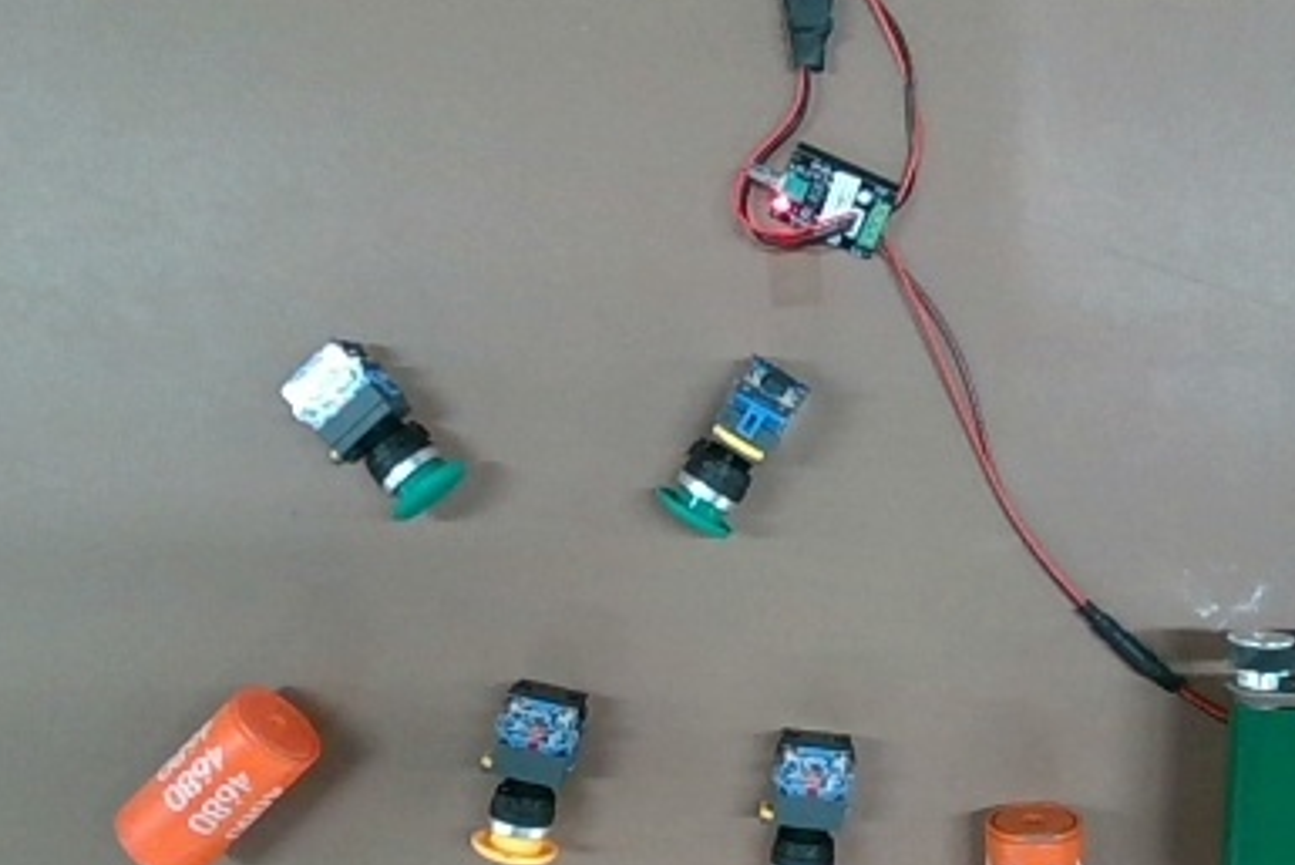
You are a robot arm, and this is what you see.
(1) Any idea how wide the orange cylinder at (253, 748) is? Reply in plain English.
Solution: Width-wise, the orange cylinder at (253, 748) comes in at 1.8 inches.
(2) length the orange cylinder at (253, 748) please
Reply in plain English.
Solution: Physically, the orange cylinder at (253, 748) is about 3.6 inches in length.
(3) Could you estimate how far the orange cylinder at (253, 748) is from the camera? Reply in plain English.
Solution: The camera's distance to the orange cylinder at (253, 748) comes out to 22.4 inches.
